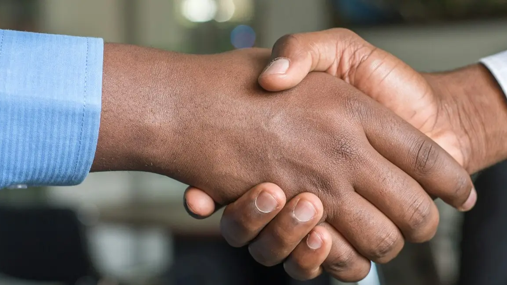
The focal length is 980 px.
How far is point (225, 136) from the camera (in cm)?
52.4
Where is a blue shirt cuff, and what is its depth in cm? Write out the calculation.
Pixel: (33, 109)
Endpoints: (8, 185), (58, 35)
Size in pixels = √((58 − 8)² + (185 − 35)²) = 158 px
Real size ≈ 7.7 cm
Distance = focal length × real size ÷ size in pixels = 980 × 7.7 ÷ 158 = 47.8 cm
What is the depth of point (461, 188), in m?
0.568
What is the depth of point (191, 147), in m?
0.520
